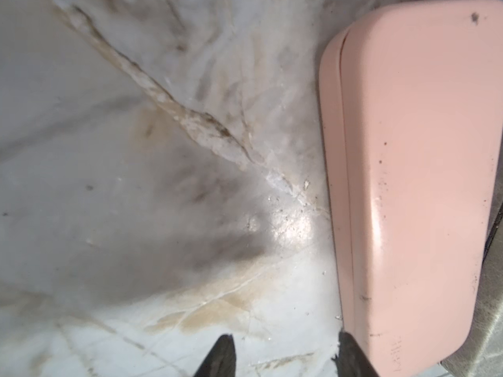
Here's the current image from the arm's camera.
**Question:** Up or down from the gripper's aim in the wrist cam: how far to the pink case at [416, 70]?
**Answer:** 8.3 centimetres up

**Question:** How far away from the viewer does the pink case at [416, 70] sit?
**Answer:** around 8.3 centimetres

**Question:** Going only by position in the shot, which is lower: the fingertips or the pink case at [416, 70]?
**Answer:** the fingertips

